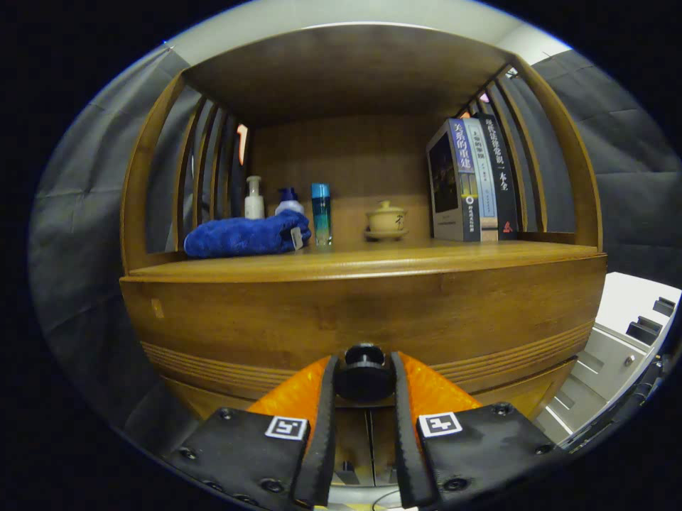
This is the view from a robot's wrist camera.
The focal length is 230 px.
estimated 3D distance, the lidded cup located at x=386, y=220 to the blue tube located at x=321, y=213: 0.14 meters
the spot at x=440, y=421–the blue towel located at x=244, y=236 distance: 0.30 meters
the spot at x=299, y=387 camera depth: 0.10 meters
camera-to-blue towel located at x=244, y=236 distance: 0.29 meters
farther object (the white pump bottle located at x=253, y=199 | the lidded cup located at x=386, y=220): the white pump bottle
